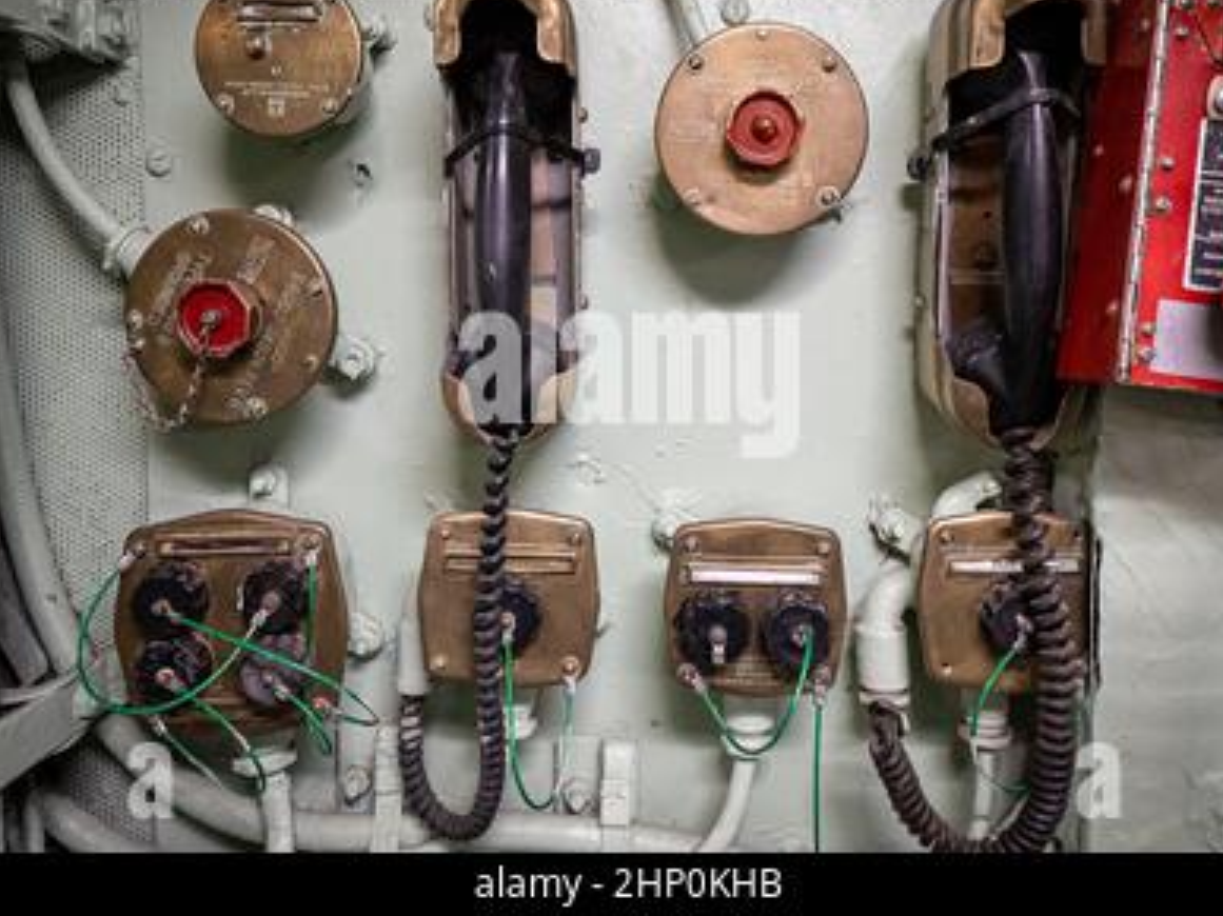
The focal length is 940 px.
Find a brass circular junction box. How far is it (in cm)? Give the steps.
Pixel: (229, 320)
Edge pixels: (162, 421), (289, 229)
Span in the image = √((289 - 162)² + (421 - 229)²) = 230 px
Real span ≈ 13.6 cm
Depth = focal length × real span / span in the image = 940 × 13.6 / 230 = 55.6 cm
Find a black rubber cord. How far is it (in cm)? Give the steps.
Pixel: (1044, 687)
Edge pixels: (974, 851), (1050, 459)
Span in the image = √((1050 - 974)² + (851 - 459)²) = 399 px
Real span ≈ 22.6 cm
Depth = focal length × real span / span in the image = 940 × 22.6 / 399 = 53.2 cm
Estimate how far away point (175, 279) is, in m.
0.56
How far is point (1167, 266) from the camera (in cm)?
49.1
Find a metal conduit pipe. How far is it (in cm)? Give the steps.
Pixel: (67, 184)
Edge pixels: (7, 64), (127, 270)
Span in the image = √((127 - 7)² + (270 - 64)²) = 238 px
Real span ≈ 15.2 cm
Depth = focal length × real span / span in the image = 940 × 15.2 / 238 = 60.0 cm
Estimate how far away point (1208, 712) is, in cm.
54.7
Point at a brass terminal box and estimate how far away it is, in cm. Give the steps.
Pixel: (229, 604)
Edge pixels: (115, 614), (346, 614)
Span in the image = 346 - 115 = 231 px
Real span ≈ 14.2 cm
Depth = focal length × real span / span in the image = 940 × 14.2 / 231 = 57.8 cm
